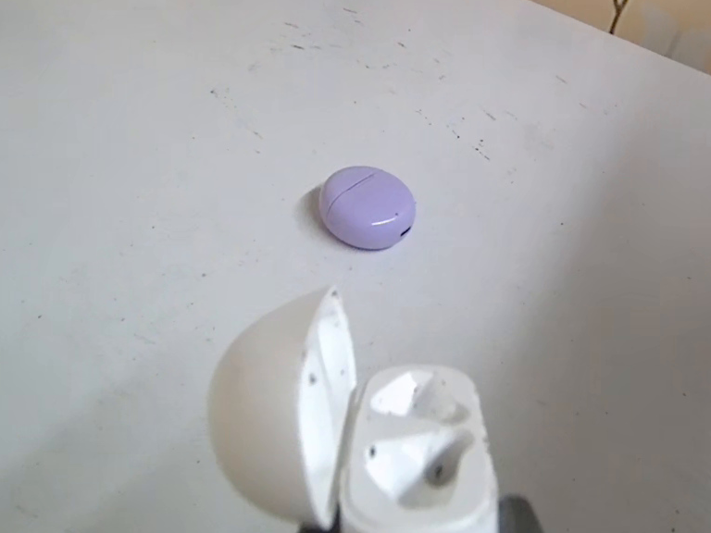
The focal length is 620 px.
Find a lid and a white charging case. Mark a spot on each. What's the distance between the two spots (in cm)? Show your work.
Lid: at (284, 378), depth ≈ 8.3 cm
White charging case: at (377, 455), depth ≈ 7.9 cm
Gap across the image ≈ 1.5 cm
Depth gap = 8.3 − 7.9 = 0.4 cm
Total distance = √(gap across the image² + depth gap²) = √(1.5² + 0.4²) = 1.6 cm
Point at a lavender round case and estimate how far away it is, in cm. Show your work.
Pixel: (364, 197)
Edges: (318, 207), (415, 207)
Size in pixels = 415 − 318 = 97 px
Real size ≈ 4.8 cm
Depth = focal length × real size / size in pixels = 620 × 4.8 / 97 = 30.7 cm
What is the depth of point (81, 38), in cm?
41.1
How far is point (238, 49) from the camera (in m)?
0.450
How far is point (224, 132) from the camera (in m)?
0.362
